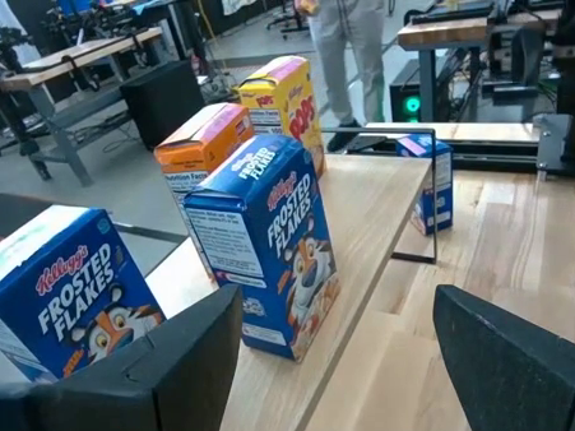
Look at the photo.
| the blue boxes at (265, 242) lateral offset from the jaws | 3.1 centimeters left |
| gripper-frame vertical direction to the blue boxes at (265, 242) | down |
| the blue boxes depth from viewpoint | 21.5 centimeters |
